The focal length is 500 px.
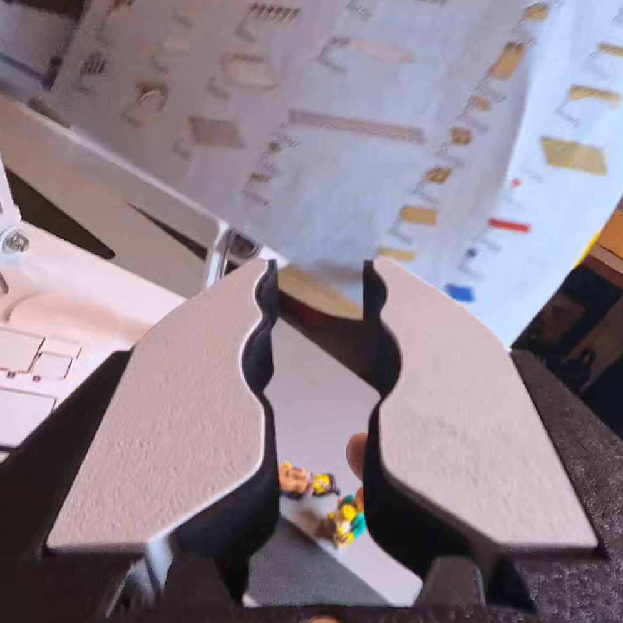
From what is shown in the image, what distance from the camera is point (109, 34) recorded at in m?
0.167

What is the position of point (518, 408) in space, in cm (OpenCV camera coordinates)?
(3.4, 1.6, 8.2)

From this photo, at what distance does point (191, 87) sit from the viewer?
0.159 metres

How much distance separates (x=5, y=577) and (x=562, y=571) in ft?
0.216

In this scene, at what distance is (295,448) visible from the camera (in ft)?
1.070

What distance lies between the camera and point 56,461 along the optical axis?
7.5 cm

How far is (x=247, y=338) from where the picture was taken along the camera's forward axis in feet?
0.321

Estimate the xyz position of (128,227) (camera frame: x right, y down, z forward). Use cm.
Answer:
(-15.8, -7.3, 43.7)

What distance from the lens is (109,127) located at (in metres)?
0.172

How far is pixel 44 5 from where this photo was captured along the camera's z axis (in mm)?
174

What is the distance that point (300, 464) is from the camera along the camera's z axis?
31.8 cm

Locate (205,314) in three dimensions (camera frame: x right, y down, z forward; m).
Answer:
(-0.022, 0.001, 0.105)

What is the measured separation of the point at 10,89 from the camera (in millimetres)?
182
